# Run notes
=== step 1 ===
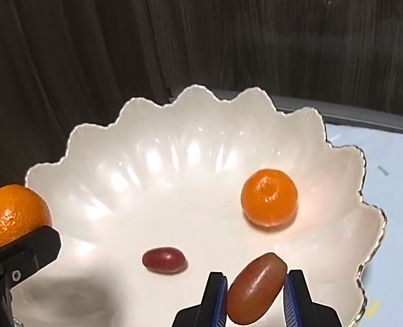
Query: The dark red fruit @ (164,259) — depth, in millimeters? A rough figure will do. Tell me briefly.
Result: Around 230 mm.
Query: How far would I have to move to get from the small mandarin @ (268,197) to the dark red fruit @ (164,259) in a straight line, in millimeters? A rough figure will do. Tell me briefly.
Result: Best guess: 91 mm.
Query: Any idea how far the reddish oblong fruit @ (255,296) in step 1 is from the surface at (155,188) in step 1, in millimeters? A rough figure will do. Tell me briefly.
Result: About 214 mm apart.
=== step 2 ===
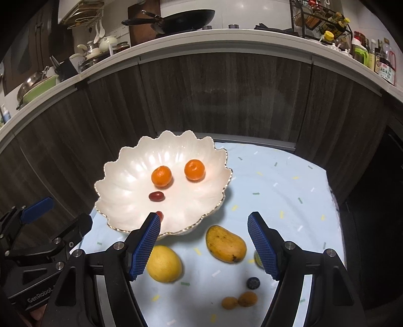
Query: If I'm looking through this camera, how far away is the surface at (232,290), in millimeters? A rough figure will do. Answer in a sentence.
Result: Its depth is about 183 mm.
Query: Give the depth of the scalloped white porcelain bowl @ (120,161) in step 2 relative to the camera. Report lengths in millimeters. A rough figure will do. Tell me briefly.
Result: 343 mm, roughly.
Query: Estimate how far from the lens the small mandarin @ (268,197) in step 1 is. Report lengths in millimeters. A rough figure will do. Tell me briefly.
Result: Around 235 mm.
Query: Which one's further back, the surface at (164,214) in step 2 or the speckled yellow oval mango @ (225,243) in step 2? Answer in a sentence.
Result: It's the surface at (164,214) in step 2.
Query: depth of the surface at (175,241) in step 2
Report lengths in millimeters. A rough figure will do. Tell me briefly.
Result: Roughly 251 mm.
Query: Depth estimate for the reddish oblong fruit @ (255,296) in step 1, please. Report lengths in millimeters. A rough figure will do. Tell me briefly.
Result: About 105 mm from the camera.
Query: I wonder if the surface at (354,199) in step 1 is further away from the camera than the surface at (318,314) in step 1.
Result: Yes
